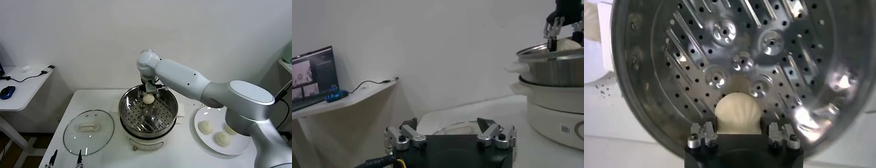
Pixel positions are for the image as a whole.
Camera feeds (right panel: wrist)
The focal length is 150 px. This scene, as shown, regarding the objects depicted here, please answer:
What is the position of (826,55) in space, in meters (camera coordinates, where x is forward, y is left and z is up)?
(0.233, -0.147, 0.046)

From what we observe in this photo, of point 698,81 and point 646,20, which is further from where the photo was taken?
point 698,81

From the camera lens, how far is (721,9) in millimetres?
216

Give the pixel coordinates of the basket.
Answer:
[675,69]

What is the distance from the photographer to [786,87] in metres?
0.26

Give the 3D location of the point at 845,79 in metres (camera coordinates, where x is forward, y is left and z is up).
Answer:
(0.212, -0.161, 0.009)

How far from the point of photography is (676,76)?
0.843 feet

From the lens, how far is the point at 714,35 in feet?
0.76

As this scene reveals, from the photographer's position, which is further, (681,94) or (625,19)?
(681,94)

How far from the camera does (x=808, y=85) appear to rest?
0.25 m

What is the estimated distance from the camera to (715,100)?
26.8cm

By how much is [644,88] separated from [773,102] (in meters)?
0.21

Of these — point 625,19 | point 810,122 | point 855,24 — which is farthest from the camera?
point 810,122

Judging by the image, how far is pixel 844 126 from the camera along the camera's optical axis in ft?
0.63

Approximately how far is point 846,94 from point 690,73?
0.766 feet

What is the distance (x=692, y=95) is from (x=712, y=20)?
127mm

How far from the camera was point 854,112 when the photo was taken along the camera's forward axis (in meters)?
0.19

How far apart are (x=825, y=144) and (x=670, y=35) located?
0.884ft
